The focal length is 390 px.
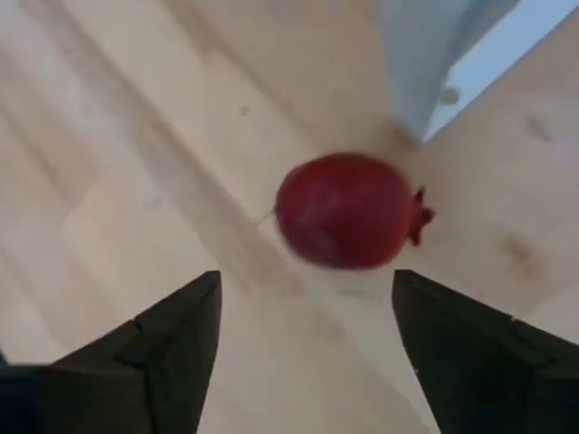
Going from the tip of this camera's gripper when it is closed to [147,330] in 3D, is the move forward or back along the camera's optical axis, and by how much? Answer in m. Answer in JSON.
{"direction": "back", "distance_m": 0.041}

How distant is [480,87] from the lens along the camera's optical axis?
147mm

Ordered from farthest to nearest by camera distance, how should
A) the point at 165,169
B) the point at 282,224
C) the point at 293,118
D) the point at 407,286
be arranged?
the point at 165,169, the point at 293,118, the point at 282,224, the point at 407,286

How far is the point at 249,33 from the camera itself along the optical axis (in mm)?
173

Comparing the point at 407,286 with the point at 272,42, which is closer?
the point at 407,286

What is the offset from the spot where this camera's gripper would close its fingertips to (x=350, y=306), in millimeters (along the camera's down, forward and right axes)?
(19, 60, 21)

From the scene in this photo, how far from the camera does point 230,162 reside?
180mm

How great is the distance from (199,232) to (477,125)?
12.7 centimetres

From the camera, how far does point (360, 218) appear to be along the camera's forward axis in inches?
4.90

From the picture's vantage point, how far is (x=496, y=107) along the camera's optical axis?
14.7 centimetres

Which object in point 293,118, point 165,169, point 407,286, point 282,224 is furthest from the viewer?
point 165,169

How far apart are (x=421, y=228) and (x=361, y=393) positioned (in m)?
0.08

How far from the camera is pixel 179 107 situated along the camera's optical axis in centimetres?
18.6

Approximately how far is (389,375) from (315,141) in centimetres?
10.4

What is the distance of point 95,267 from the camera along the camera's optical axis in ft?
0.68

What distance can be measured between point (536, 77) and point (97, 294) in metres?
0.23

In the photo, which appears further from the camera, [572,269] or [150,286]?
[150,286]

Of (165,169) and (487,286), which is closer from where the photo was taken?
(487,286)

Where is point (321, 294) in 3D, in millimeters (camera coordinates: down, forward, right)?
(34, 172, 14)

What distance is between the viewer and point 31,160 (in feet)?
0.71

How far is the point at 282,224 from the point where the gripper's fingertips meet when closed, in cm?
3.2

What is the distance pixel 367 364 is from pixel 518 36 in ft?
0.46

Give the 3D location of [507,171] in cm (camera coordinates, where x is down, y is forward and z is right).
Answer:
(-1.7, 14.8, 8.0)

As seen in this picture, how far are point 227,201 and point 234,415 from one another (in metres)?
0.11

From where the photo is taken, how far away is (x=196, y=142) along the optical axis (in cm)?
18.5

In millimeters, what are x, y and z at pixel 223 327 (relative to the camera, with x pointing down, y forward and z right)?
(54, 188, -32)

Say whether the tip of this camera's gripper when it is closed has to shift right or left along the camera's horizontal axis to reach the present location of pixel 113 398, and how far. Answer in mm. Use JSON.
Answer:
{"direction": "left", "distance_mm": 27}
